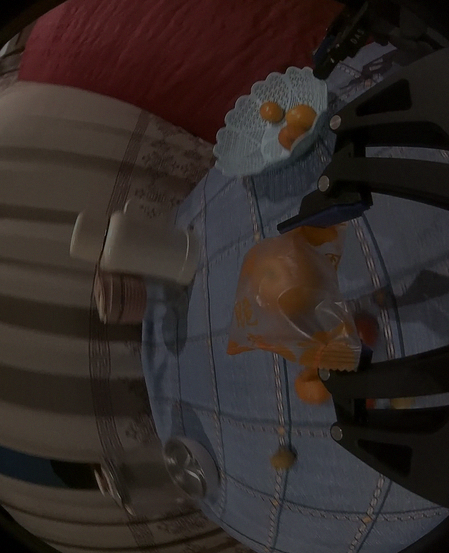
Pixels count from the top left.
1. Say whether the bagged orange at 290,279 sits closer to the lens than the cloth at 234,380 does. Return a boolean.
true
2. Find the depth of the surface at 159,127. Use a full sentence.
The distance from the camera to the surface at 159,127 is 0.80 meters.
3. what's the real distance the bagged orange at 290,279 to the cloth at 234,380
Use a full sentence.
The segment joining the bagged orange at 290,279 and the cloth at 234,380 has a length of 0.23 meters.
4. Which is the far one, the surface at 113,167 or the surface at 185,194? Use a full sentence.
Seen from the camera, of the surface at 113,167 and the surface at 185,194 the further one is the surface at 185,194.
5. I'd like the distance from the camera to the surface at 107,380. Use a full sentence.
Looking through the camera, the surface at 107,380 is about 0.43 meters away.
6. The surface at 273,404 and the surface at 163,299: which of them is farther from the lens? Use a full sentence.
Of the surface at 273,404 and the surface at 163,299, the one farther from the camera is the surface at 163,299.
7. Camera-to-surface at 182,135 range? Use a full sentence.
Measured from the camera, the surface at 182,135 is 0.88 meters away.
